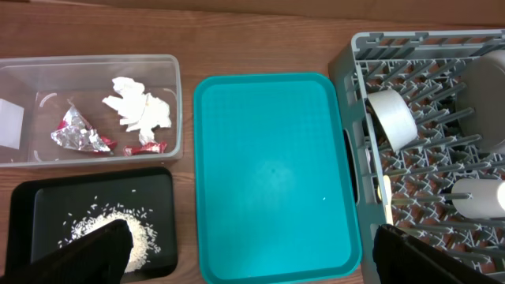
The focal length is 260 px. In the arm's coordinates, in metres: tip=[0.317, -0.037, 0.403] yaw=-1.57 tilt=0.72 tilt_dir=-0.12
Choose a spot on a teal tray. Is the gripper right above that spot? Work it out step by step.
Teal tray: pixel (279, 233)
Spot straight below the gripper: (229, 214)
Gap right in the image ≈ 0.096 m
Gap up in the image ≈ -0.034 m
Image right, in the arm's axes = (cos(yaw), sin(yaw)) = (cos(-1.57), sin(-1.57)) = (0.001, -1.000)
Image up, in the arm's axes = (-sin(yaw), cos(yaw)) = (1.000, 0.001)
Move = gap right × image right + gap up × image up = 0.096 × (0.001, -1.000) + (-0.034) × (1.000, 0.001) = (-0.034, -0.096) m
Target = tip + move = (0.317, -0.037) + (-0.034, -0.096) = (0.283, -0.133) m
Distance to move = √((-0.034)² + (-0.096)²) = 0.102 m
Lined up (within 0.02 m)? 0.102 ≥ 0.02, so no
